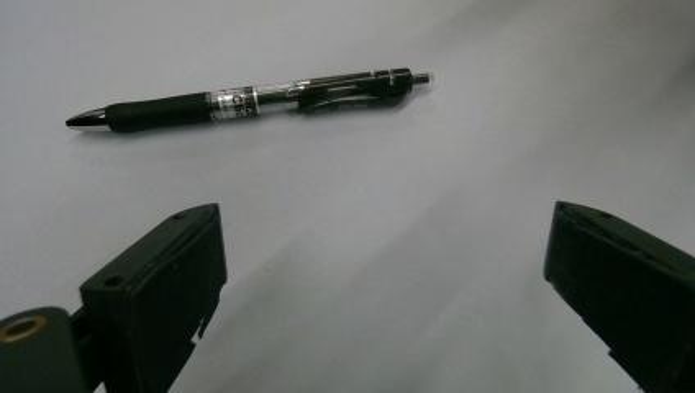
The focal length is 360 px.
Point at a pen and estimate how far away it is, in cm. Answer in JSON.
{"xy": [377, 89], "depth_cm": 15.2}
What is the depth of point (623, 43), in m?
0.187
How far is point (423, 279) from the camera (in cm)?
12.5
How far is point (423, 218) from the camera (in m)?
0.135
